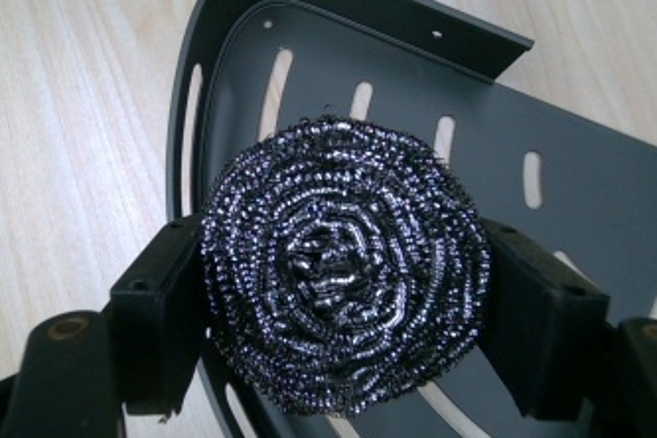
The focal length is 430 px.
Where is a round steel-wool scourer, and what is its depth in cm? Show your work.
Position in the image: (342, 271)
Edges: (330, 116), (363, 410)
Apparent size = sqrt((363 - 330)^2 + (410 - 116)^2) = 296 px
Actual size: about 4.8 cm
Depth = focal length * actual size / apparent size = 430 * 4.8 / 296 = 7.0 cm
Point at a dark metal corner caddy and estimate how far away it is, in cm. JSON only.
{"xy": [586, 182], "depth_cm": 19.0}
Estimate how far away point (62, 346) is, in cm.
6.1
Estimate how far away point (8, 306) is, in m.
0.202
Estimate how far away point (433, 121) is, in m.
0.196
